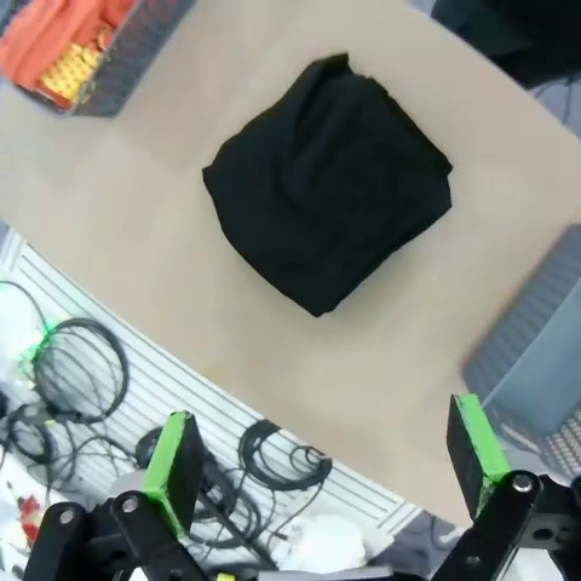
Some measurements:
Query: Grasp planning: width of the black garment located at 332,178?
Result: 10.1 inches
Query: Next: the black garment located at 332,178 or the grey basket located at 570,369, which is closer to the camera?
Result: the black garment
